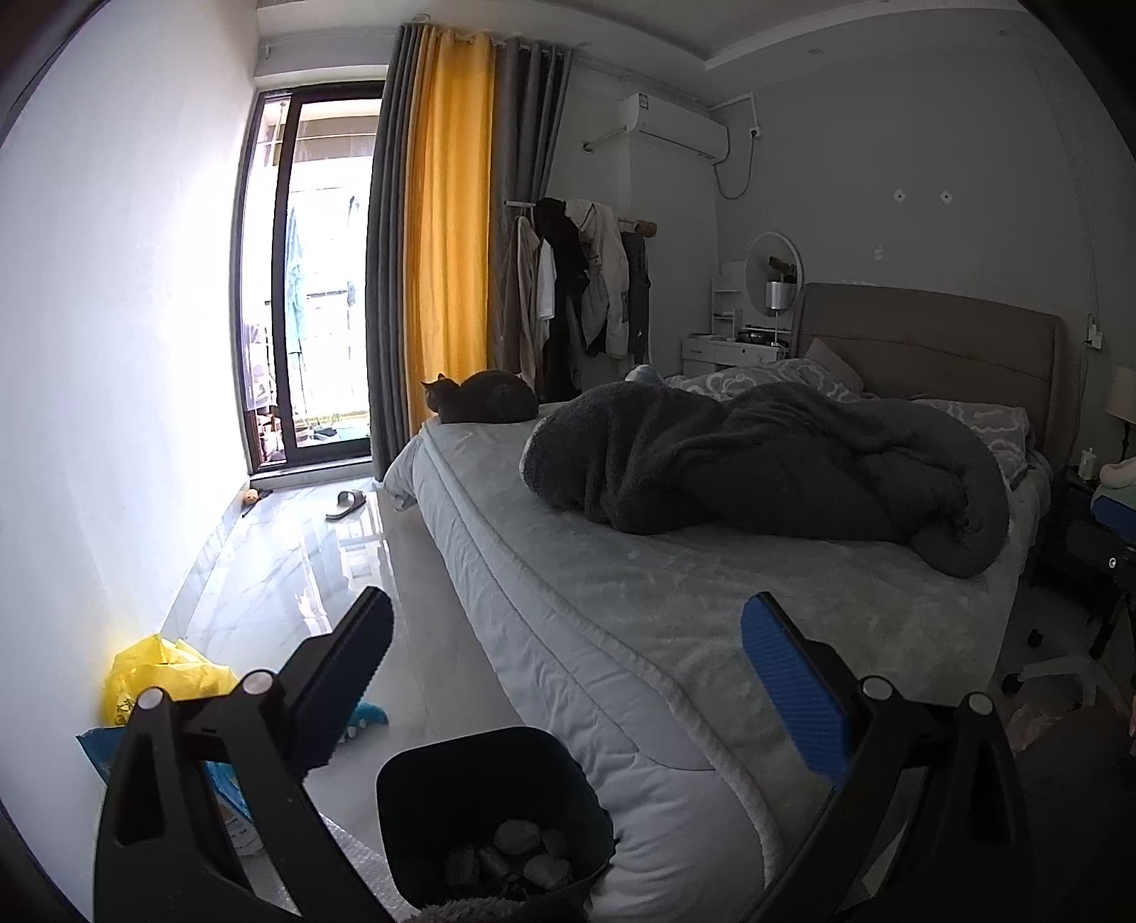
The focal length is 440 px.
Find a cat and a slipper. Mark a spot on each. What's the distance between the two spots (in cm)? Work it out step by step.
Cat: at (483, 405), depth ≈ 125.7 cm
Slipper: at (346, 505), depth ≈ 171.7 cm
Offset across the image ≈ 78.0 cm
Depth offset = 171.7 - 125.7 = 46.0 cm
Distance = √(offset across the image² + depth offset²) = √(78.0² + 46.0²) = 90.6 cm
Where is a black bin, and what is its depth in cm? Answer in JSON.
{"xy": [490, 817], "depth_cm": 48.4}
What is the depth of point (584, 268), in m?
2.003
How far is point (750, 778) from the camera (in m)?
0.228
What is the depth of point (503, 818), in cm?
49.4
